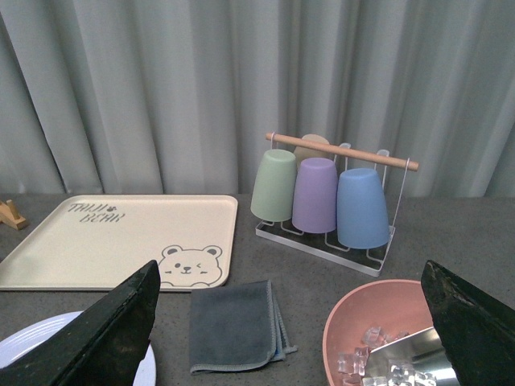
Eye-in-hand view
> distance from fingertips to the pink bowl at x=392, y=305?
[1] 222.2 cm
[2] 62.8 cm
[3] 33.4 cm
[4] 118.2 cm
[3]
